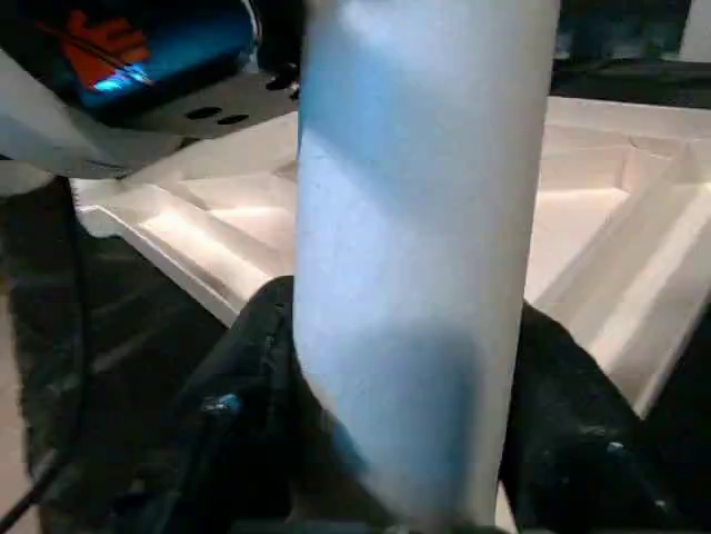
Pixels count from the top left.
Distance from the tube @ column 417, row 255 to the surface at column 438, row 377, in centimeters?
They're about 2.0 centimeters apart.

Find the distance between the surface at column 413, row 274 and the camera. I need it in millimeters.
68 millimeters from the camera.

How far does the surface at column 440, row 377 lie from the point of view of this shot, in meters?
Its depth is about 0.071 meters.

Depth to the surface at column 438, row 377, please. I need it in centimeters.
The surface at column 438, row 377 sits about 7.1 centimeters away.

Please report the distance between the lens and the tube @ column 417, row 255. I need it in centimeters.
6.7 centimeters, roughly.

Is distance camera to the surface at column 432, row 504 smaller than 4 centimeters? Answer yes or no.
no

